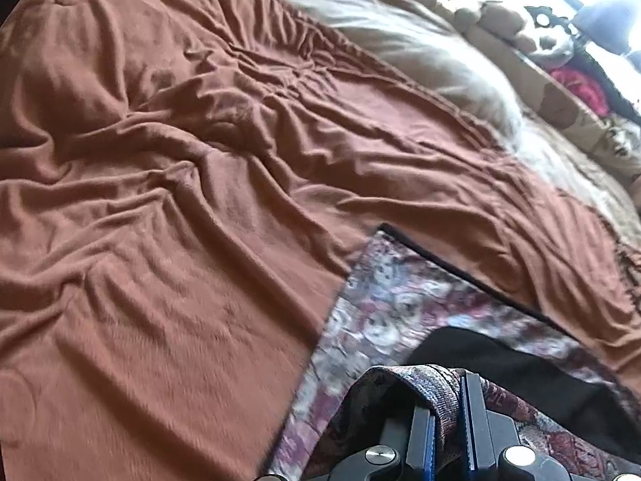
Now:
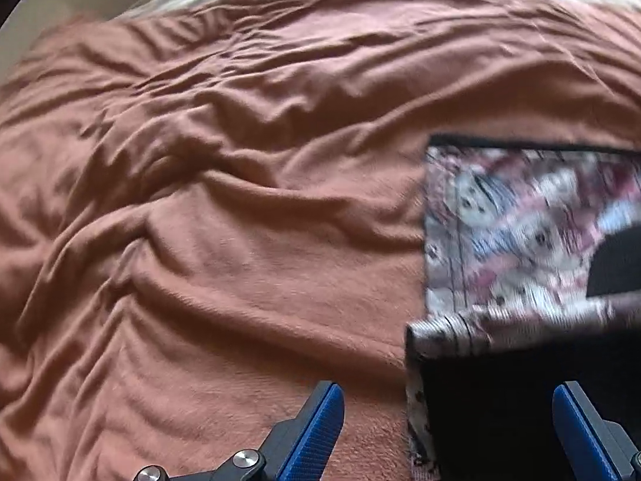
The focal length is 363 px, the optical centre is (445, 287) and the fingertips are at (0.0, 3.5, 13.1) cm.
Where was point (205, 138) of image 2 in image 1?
[264, 135]
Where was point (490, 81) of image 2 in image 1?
[437, 210]
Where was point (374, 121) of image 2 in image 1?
[359, 196]
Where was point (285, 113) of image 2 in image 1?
[315, 156]
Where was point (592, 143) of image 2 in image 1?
[473, 277]
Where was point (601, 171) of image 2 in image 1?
[468, 294]
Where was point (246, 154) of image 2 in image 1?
[281, 164]
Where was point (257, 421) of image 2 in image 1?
[222, 304]
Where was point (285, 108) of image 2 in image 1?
[317, 152]
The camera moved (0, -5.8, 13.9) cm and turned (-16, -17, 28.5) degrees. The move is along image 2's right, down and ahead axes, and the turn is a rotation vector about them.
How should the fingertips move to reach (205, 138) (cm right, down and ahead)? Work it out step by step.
In image 1: (264, 135)
Lens distortion: too large to triangulate
Estimated depth ≈ 22.0 cm
Right of the camera ≈ -18.8 cm
Down from the camera ≈ -11.6 cm
From the fingertips = (right, down, depth) - fingertips = (-18.8, -11.6, 22.0) - (0.0, 3.5, 13.1) = (-18.8, -15.1, 8.9) cm
Is that point where the fingertips would close? no
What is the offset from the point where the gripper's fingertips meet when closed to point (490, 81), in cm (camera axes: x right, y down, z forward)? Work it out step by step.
In image 1: (437, 210)
Lens distortion: too large to triangulate
Estimated depth ≈ 25.8 cm
Right of the camera ≈ 3.6 cm
Down from the camera ≈ -16.7 cm
From the fingertips = (right, down, depth) - fingertips = (3.6, -16.7, 25.8) - (0.0, 3.5, 13.1) = (3.6, -20.2, 12.7) cm
Is that point where the fingertips would close? no
